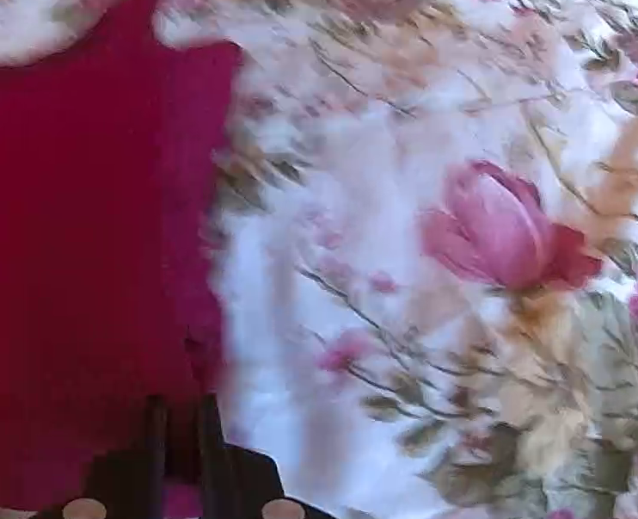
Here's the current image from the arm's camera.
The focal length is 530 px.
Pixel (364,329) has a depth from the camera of 16.7 centimeters.
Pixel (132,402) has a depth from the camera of 13.7 centimeters.
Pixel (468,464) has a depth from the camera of 13.9 centimeters.
